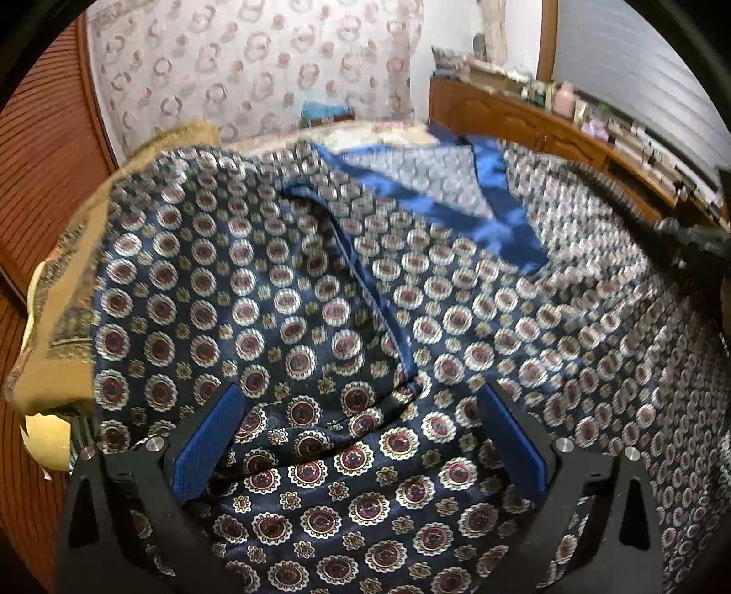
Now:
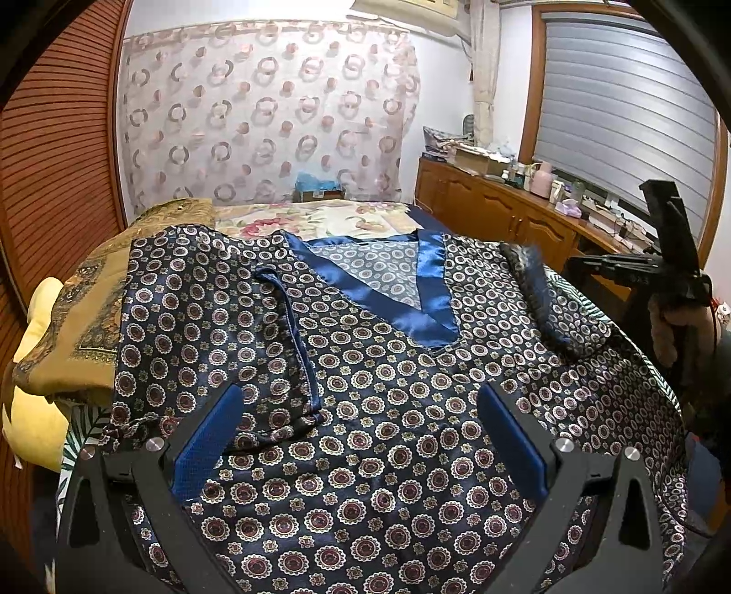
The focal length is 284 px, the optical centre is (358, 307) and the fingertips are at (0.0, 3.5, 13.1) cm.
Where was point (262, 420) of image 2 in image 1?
[328, 405]
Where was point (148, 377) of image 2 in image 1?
[144, 369]
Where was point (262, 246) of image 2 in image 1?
[285, 160]
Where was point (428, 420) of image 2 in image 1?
[549, 373]
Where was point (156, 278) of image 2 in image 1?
[144, 219]
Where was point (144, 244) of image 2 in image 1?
[127, 182]
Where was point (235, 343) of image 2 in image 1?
[268, 288]
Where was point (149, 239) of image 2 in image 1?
[134, 175]
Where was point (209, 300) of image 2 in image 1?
[223, 233]
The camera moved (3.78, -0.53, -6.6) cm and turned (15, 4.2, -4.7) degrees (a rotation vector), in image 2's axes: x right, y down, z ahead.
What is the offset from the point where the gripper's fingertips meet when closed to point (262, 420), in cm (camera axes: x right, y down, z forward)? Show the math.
Same point in image 1: (328, 405)
Lens distortion: too large to triangulate
Estimated depth ≈ 16.4 cm
Right of the camera ≈ -6.2 cm
Down from the camera ≈ 7.2 cm
From the fingertips = (right, down, depth) - fingertips = (-6.2, 7.2, 16.4) - (0.0, 3.5, 13.1) = (-6.2, 3.7, 3.3) cm
Between the fingers? no
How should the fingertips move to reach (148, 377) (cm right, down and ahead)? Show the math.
Same point in image 1: (144, 369)
Lens distortion: too large to triangulate
Estimated depth ≈ 14.2 cm
Right of the camera ≈ -13.6 cm
Down from the camera ≈ 4.5 cm
From the fingertips = (right, down, depth) - fingertips = (-13.6, 4.5, 14.2) - (0.0, 3.5, 13.1) = (-13.6, 1.0, 1.1) cm
Between the fingers? no
